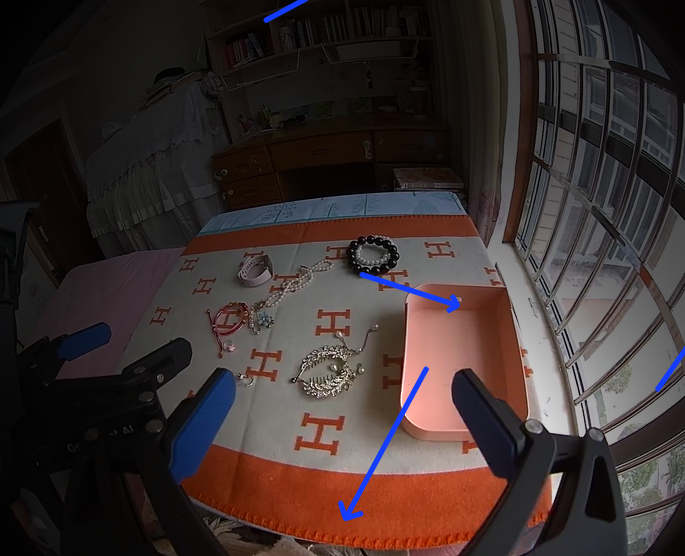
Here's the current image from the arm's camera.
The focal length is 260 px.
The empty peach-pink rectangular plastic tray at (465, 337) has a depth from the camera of 11.6 in.
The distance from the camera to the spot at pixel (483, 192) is 26.7 in.
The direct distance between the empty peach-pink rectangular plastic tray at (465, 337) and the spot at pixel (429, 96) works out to 55.6 in.
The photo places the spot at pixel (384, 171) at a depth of 43.4 in.
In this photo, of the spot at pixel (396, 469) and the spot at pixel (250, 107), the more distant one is the spot at pixel (250, 107).
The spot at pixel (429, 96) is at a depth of 42.0 in.
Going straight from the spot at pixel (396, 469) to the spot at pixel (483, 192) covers 30.4 in.
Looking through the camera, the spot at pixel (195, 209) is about 49.7 in away.
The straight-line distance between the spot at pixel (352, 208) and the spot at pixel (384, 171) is 26.8 in.
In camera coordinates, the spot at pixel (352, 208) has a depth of 22.1 in.
